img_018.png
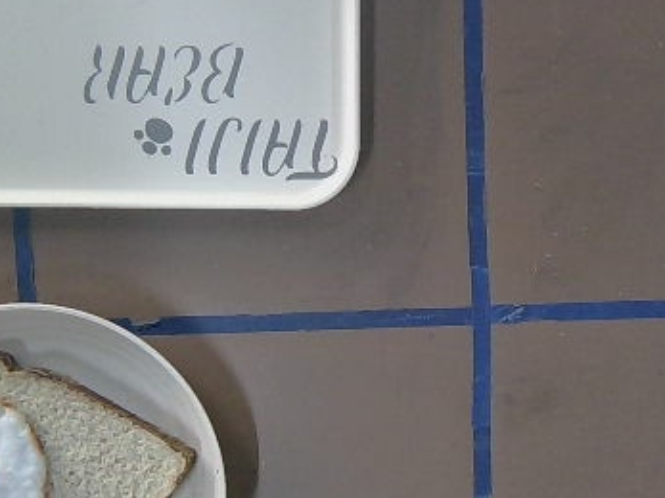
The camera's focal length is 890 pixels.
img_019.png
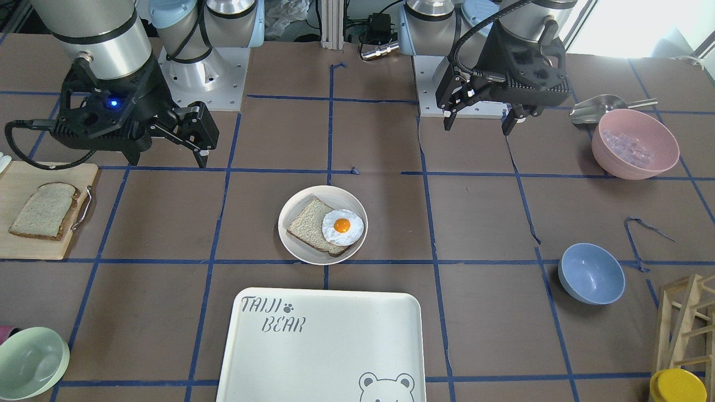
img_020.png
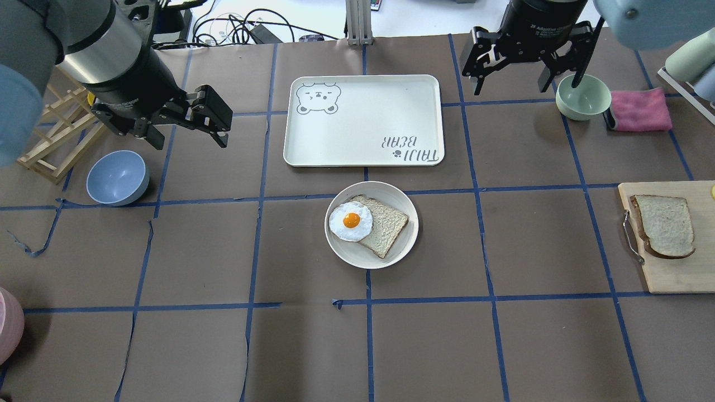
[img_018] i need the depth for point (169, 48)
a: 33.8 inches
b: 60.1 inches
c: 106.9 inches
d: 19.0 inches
d
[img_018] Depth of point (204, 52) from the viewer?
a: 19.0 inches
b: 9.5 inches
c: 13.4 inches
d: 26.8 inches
a
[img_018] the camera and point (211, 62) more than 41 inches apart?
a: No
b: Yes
a
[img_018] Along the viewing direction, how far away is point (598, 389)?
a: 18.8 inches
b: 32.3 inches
a
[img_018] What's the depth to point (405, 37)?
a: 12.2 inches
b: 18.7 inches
b
